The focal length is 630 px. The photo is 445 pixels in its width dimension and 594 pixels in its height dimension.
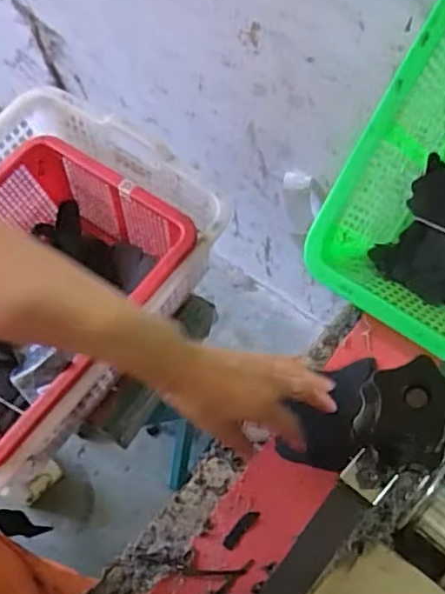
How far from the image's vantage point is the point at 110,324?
0.45 m

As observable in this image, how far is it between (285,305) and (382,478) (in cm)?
114.1

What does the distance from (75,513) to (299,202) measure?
2.496ft

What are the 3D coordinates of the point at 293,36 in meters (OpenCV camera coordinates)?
(0.088, -0.302, 0.801)

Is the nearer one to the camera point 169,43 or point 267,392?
point 267,392

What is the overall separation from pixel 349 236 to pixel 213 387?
9.46 inches

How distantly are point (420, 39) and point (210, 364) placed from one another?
325mm

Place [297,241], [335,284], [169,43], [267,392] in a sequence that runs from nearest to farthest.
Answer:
[267,392] → [335,284] → [169,43] → [297,241]

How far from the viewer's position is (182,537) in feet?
1.75

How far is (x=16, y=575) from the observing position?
1.420ft

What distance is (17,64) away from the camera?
149.3 centimetres

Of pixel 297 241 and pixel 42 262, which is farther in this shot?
pixel 297 241

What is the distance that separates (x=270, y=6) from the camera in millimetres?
794

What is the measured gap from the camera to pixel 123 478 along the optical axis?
1290 mm

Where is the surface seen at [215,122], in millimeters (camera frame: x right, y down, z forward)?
(-5, -273, 1079)

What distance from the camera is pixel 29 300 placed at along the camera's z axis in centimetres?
42.2

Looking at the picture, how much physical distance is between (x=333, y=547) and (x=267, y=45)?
0.72 meters

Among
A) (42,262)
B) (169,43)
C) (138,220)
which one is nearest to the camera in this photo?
(42,262)

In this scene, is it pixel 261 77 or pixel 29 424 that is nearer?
pixel 29 424

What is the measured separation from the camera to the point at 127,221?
3.008ft

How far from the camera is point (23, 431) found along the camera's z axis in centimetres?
72.2

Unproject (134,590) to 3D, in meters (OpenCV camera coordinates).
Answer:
(-0.076, 0.251, 0.515)

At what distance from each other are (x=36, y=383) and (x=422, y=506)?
58.4 centimetres
